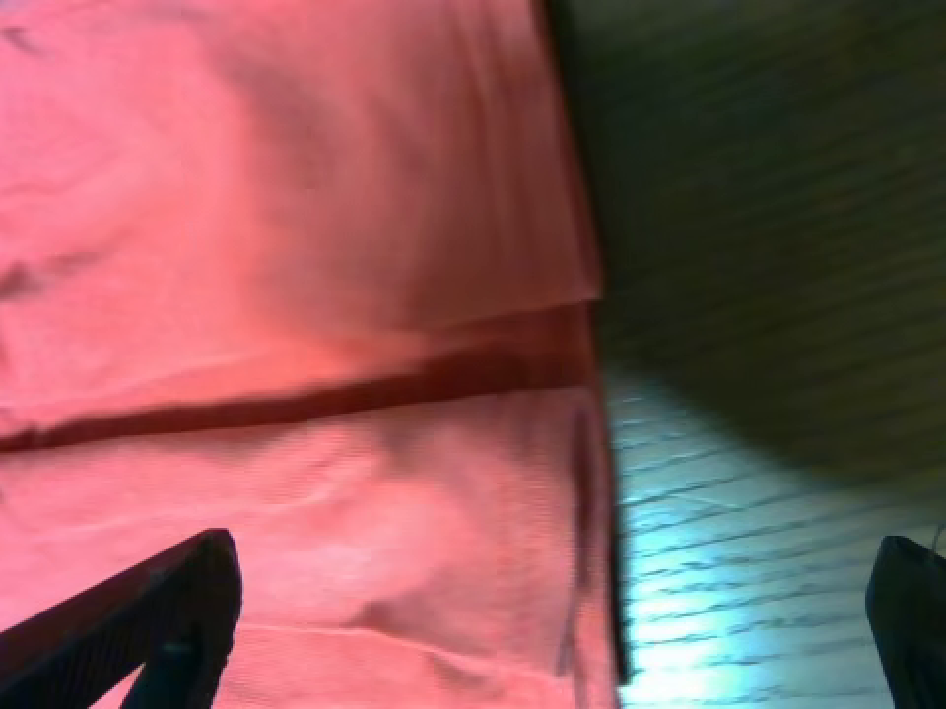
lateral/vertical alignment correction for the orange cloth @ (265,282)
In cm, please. 6.4 cm to the left, then 2.7 cm up
